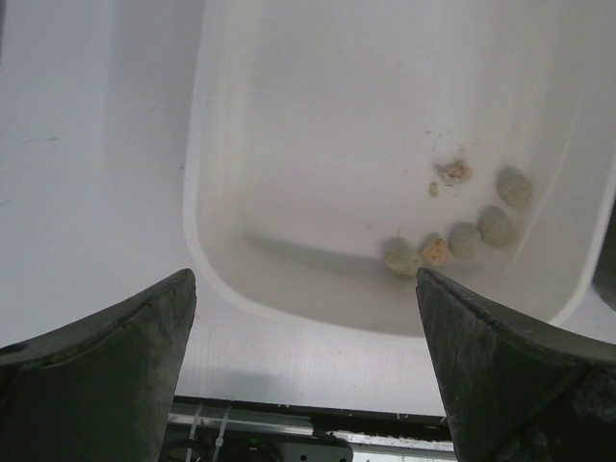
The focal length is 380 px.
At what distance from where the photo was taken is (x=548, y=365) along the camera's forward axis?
0.218 feet

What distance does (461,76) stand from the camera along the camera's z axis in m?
0.360

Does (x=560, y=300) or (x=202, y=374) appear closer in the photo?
(x=560, y=300)

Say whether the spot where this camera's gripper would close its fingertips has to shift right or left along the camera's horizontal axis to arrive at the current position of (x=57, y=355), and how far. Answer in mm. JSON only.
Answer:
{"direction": "left", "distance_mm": 46}

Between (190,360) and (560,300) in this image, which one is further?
(190,360)

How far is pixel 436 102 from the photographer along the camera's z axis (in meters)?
0.359

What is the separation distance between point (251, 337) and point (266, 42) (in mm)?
272

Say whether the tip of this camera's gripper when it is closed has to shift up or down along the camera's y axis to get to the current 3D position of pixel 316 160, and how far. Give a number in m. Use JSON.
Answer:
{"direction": "up", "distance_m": 0.085}

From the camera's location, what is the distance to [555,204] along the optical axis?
1.104ft

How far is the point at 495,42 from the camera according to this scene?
0.362 m

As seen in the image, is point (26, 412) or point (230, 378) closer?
point (26, 412)

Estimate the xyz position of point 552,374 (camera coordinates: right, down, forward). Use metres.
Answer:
(0.043, 0.025, 0.066)

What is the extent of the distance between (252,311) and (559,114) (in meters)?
0.331

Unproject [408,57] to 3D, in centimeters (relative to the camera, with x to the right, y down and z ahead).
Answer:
(9.3, -16.5, 35.2)

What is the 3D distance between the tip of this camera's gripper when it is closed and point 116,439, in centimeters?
8.1

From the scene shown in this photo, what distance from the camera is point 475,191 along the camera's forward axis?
372mm

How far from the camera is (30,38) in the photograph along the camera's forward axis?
1.027 ft

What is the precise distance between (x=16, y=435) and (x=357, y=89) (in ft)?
1.131

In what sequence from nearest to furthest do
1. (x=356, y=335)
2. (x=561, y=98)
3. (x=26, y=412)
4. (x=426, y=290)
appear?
(x=26, y=412) < (x=426, y=290) < (x=356, y=335) < (x=561, y=98)

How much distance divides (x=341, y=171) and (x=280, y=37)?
133 mm

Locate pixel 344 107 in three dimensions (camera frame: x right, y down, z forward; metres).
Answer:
(0.031, -0.116, 0.349)

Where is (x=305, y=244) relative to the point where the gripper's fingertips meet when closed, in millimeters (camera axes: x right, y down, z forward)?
(-3, -6, 205)

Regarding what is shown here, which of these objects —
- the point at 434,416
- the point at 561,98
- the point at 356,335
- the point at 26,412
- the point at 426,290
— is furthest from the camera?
the point at 434,416

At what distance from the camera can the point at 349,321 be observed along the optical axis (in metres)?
0.281

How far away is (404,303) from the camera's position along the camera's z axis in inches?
14.05

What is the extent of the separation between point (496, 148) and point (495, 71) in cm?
7.5

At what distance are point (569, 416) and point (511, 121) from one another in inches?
14.70
